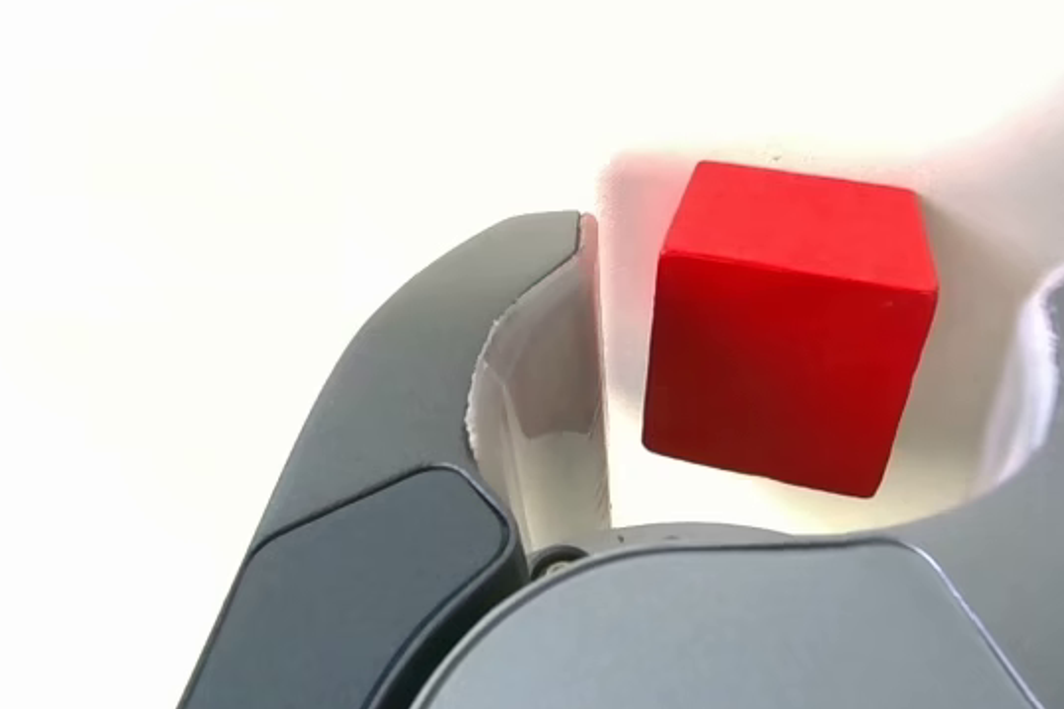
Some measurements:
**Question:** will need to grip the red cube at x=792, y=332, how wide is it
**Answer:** I'd put it at 39 millimetres.

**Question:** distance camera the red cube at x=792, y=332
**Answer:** I'd estimate 115 millimetres.

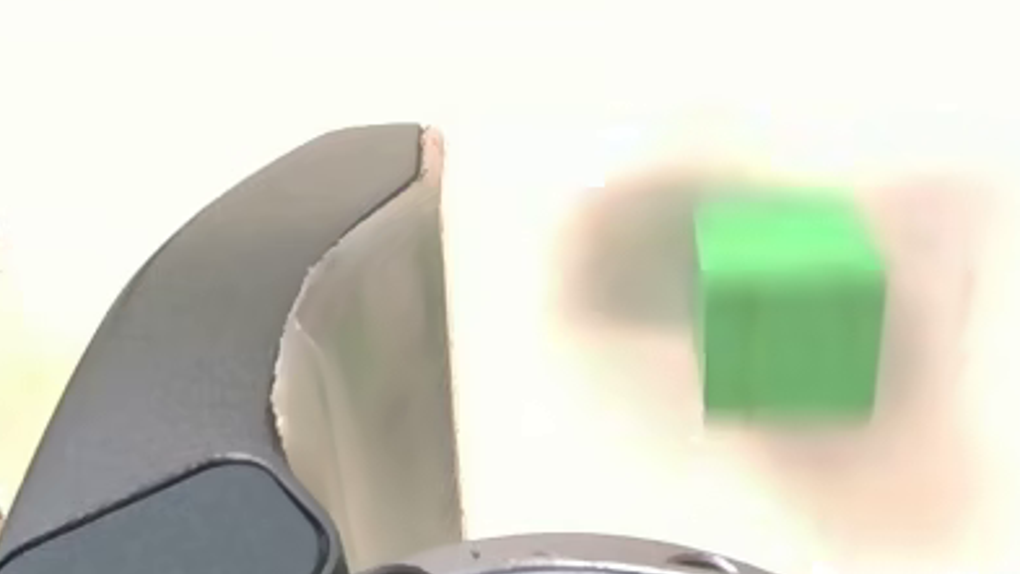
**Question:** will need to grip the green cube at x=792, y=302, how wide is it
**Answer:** I'd put it at 44 millimetres.

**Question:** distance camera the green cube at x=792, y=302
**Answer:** I'd estimate 235 millimetres.

